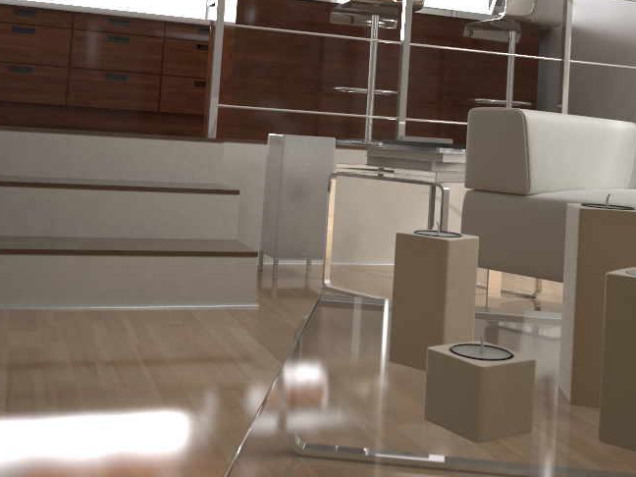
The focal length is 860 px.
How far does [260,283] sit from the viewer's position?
9.25 feet

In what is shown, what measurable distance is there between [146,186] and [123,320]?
50cm

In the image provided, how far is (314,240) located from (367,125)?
1419 mm

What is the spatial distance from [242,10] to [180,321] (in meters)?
2.54

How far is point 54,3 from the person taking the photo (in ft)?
18.3

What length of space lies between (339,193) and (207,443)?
196cm

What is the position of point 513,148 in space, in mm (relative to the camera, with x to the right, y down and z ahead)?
(464, -211, 2025)

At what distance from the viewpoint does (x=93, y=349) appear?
1.90 metres

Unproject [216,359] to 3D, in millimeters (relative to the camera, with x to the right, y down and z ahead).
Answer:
(-213, 249, 1884)

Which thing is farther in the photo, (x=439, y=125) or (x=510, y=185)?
(x=439, y=125)

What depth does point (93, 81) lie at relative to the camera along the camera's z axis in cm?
577

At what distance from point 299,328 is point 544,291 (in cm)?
187

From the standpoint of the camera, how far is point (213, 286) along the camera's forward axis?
2400mm

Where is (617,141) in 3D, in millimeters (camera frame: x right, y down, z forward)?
(816, -260, 2316)

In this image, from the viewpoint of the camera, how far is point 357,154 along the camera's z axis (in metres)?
3.29

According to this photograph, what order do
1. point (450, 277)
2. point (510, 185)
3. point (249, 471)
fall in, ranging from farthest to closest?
point (510, 185)
point (450, 277)
point (249, 471)

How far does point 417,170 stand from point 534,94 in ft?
9.02

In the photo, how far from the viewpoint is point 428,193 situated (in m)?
3.41

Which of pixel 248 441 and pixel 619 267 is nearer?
pixel 248 441

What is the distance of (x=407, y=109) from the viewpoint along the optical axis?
4.73m

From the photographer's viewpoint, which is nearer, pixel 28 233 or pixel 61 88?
pixel 28 233

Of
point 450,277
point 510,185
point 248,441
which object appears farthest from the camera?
point 510,185

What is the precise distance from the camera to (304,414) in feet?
2.49
